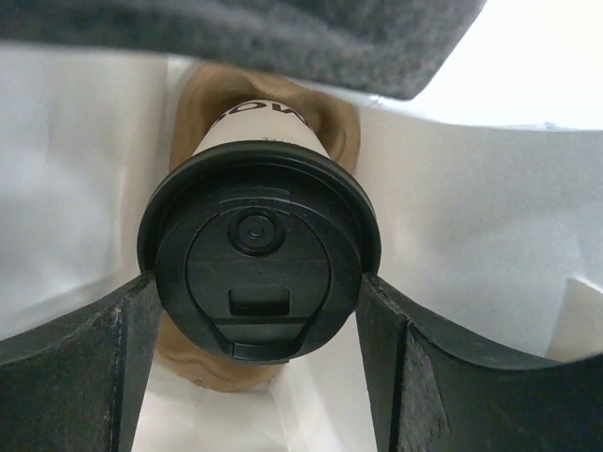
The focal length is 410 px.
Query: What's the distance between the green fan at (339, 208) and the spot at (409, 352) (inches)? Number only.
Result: Not found
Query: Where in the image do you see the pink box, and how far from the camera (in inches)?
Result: Not in the image
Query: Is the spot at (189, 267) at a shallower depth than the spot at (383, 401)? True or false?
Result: False
